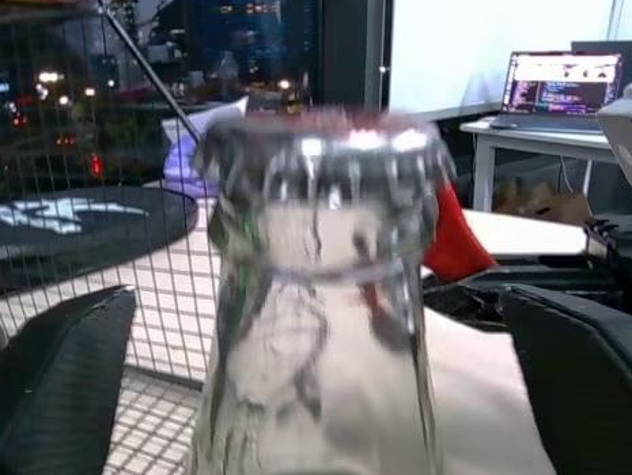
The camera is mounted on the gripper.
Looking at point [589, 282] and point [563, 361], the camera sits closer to point [563, 361].
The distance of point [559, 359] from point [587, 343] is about 0.009 meters.
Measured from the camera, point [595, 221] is 0.218 meters away.
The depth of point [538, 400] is 0.091 meters.
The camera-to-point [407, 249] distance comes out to 0.093 meters.
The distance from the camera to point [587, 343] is 0.077 meters.
